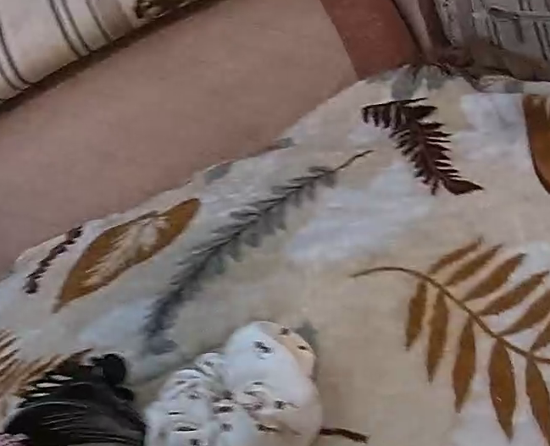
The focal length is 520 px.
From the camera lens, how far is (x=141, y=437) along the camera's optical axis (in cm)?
25.1

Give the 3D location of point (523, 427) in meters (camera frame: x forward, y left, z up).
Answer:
(0.184, -0.105, -0.073)

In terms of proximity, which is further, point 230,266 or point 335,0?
point 335,0

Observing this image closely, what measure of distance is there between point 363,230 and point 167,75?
13.43 inches

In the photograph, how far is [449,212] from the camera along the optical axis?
329mm

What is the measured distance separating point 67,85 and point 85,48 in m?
0.060

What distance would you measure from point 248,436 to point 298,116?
1.514ft

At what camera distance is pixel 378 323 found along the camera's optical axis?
0.870ft

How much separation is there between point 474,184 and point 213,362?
221 millimetres

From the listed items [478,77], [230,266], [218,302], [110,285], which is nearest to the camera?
[218,302]

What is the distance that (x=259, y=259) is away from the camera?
1.189ft

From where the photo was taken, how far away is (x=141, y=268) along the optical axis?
1.353 ft

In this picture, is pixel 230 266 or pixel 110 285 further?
pixel 110 285

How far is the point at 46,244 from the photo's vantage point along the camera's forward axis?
583 millimetres

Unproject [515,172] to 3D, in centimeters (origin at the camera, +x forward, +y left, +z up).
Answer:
(34.8, -17.3, 4.6)

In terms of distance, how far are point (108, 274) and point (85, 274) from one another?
0.024m

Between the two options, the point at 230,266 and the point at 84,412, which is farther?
the point at 230,266

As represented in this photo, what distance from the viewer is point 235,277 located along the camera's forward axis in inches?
14.01

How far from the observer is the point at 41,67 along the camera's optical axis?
51.9cm

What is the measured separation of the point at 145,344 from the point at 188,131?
1.058 ft

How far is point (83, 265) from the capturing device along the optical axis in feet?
1.473

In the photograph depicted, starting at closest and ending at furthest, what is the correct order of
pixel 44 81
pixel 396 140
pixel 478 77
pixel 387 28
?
pixel 396 140 → pixel 478 77 → pixel 44 81 → pixel 387 28

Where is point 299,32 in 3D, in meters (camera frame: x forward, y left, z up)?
(0.589, -0.038, 0.227)
